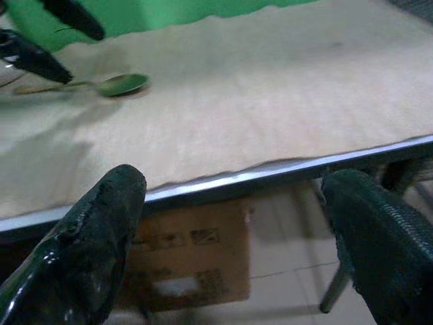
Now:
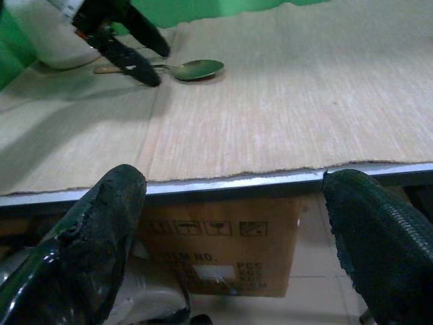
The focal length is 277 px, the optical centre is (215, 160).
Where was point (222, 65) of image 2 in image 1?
[147, 78]
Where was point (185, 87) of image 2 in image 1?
[109, 102]
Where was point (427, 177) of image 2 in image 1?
[334, 167]
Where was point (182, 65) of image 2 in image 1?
[106, 81]
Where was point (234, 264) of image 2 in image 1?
[193, 274]
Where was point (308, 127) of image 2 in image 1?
[228, 133]
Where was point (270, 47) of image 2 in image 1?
[194, 58]
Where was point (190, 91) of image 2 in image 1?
[115, 106]
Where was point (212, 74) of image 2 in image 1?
[137, 88]
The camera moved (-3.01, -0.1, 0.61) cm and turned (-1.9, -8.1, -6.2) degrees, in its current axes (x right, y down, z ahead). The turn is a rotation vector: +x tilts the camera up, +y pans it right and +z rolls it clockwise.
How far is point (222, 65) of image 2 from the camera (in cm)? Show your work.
In image 1: (147, 78)
Lens distortion: small
With the camera's turn undone = (147, 78) rotated by (1.9, 8.1, 6.2) degrees = (196, 65)
Shift in x = 196 − 222 = -26 px
Pixels from centre = 196 − 215 = -19 px
Depth = (focal length × move right − pixels from centre × move ahead) ÷ shift = (277 × (-3.01) − (-19) × 0.61) ÷ (-26) = (-833.77 − (-11.59)) ÷ (-26) = -822.18 ÷ (-26) = 31.6 cm
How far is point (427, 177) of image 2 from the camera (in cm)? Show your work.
In image 1: (334, 167)
Lens distortion: small
With the camera's turn undone = (334, 167) rotated by (1.9, 8.1, 6.2) degrees = (382, 174)
Shift in x = 382 − 427 = -45 px
Pixels from centre = 382 − 215 = 167 px
Depth = (focal length × move right − pixels from centre × move ahead) ÷ shift = (277 × (-3.01) − 167 × 0.61) ÷ (-45) = (-833.77 − 101.87) ÷ (-45) = -935.64 ÷ (-45) = 20.8 cm
